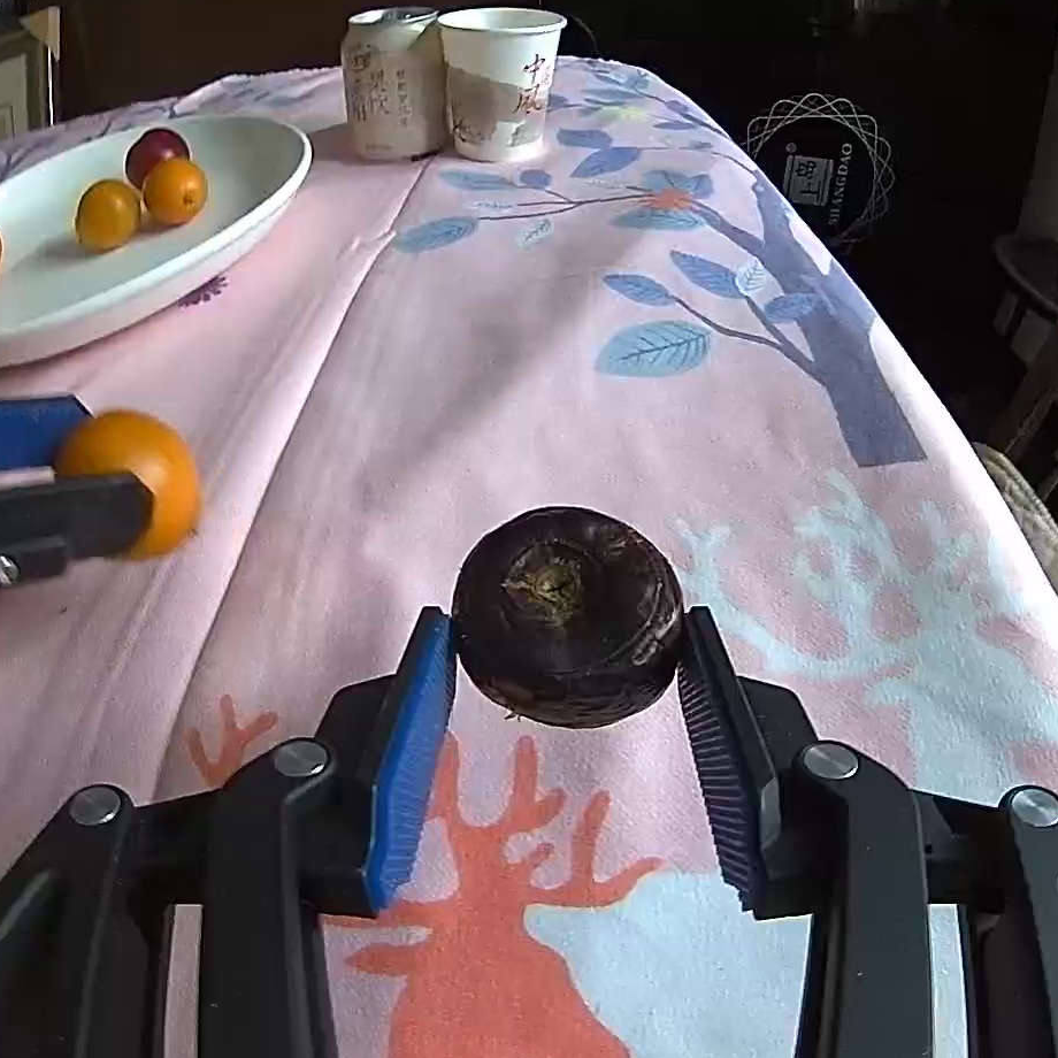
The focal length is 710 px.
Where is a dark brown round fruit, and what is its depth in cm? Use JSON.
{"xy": [566, 600], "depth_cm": 11.6}
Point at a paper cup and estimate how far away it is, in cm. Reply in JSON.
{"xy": [503, 51], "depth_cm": 33.4}
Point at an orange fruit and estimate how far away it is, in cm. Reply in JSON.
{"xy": [138, 445], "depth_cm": 13.6}
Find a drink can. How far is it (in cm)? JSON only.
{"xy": [393, 92], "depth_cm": 36.1}
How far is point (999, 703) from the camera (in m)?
0.147
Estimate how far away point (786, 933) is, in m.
0.119
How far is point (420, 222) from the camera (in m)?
0.324
